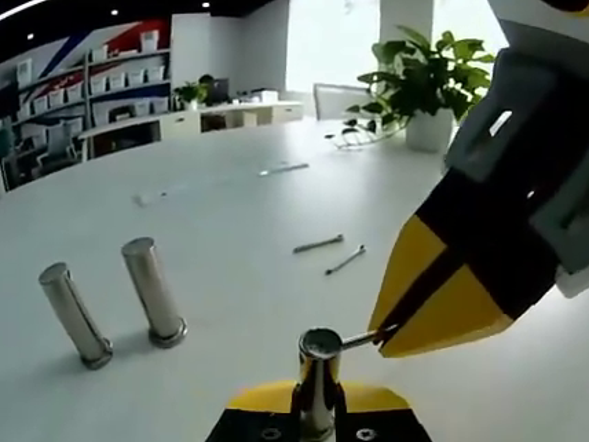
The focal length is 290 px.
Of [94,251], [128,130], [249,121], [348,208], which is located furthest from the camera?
[128,130]

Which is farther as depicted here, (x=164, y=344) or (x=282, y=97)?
(x=282, y=97)

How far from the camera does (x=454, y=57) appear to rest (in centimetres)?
59.7

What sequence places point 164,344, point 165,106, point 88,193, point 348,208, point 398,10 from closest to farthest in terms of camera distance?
point 164,344
point 348,208
point 88,193
point 398,10
point 165,106

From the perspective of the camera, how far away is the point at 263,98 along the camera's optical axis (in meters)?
3.53

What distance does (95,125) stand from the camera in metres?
3.69

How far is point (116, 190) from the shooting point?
432 mm

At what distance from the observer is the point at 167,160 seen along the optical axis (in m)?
0.60

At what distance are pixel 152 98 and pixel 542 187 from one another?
5.13 m

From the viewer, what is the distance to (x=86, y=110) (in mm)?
3472

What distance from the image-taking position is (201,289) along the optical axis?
205 millimetres

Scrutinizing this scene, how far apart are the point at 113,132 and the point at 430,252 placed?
192.91 inches

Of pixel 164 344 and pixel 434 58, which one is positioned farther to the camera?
pixel 434 58

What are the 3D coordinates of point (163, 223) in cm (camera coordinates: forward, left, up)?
(30.8, 14.9, 0.0)

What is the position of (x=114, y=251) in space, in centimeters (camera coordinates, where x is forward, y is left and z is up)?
(25.5, 18.3, -2.6)

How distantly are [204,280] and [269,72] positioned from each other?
4853 millimetres

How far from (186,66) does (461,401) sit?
17.906 ft

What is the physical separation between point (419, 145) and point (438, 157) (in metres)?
0.08

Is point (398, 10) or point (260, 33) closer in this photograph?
point (398, 10)

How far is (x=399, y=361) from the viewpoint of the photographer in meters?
0.14

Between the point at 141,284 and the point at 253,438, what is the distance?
4.13 inches

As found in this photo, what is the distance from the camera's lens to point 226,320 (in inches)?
6.98

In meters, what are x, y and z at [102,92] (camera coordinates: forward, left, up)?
(3.547, 3.015, 2.097)
